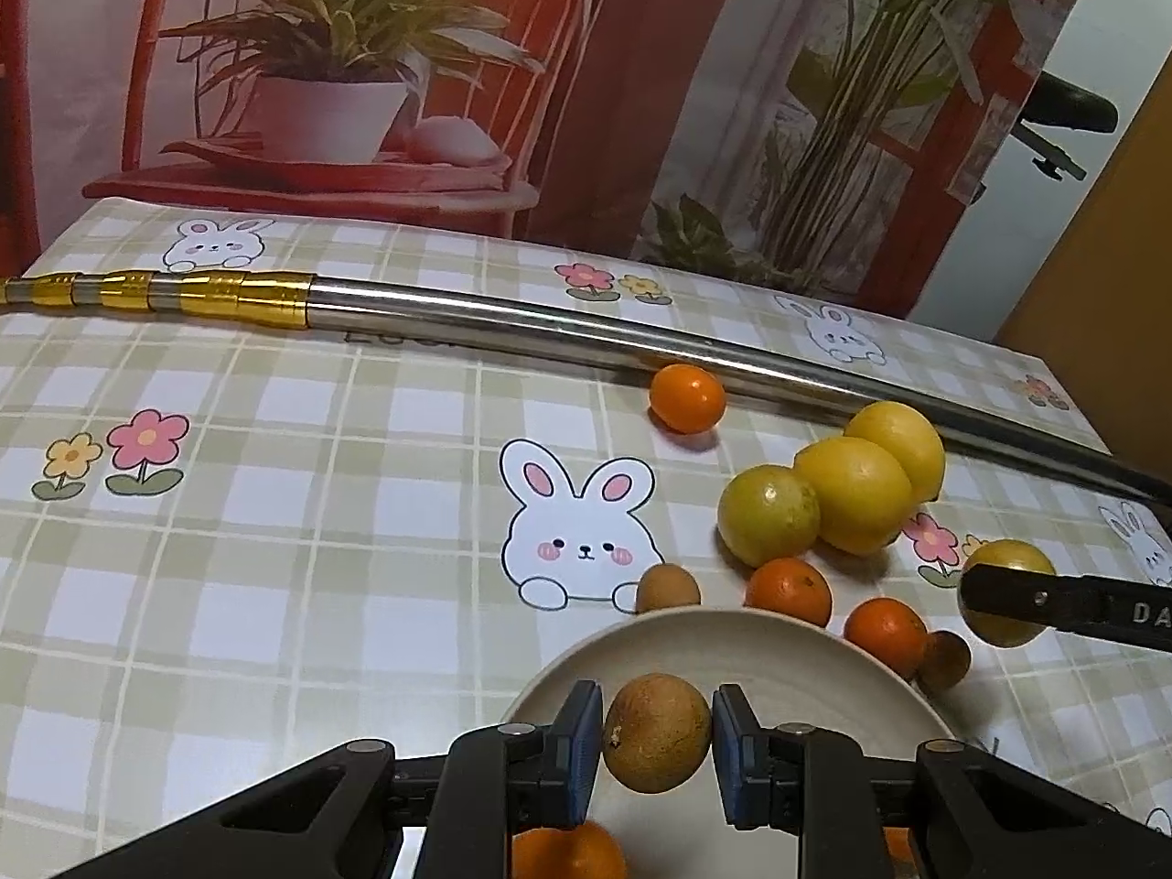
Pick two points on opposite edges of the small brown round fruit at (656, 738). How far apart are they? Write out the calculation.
Actual span ≈ 2.7 cm
Edges: (648, 793), (667, 674)
Span in pixels = sqrt((667 - 648)^2 + (793 - 674)^2) = 121 px
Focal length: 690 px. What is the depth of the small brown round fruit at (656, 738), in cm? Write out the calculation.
Depth = focal length * actual span / span in pixels = 690 * 2.7 / 121 = 15.4 cm
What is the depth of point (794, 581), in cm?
27.8
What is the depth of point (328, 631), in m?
0.230
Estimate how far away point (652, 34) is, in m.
0.502
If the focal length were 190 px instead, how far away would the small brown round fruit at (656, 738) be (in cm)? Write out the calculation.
Depth = focal length * actual span / span in pixels = 190 * 2.7 / 121 = 4.2 cm
